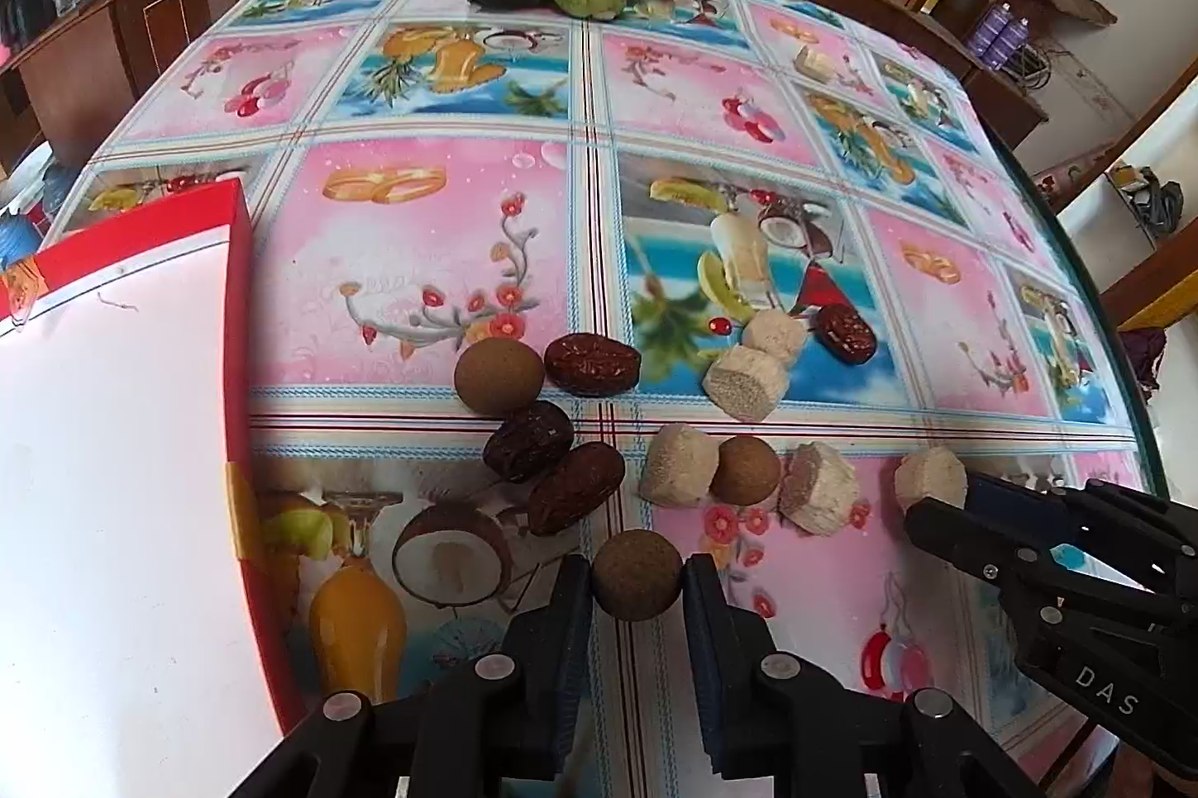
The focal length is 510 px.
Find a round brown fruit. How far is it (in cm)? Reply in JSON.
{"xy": [635, 568], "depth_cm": 11.4}
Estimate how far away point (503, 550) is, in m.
0.137
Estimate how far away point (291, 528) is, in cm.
12.1
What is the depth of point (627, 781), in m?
0.120
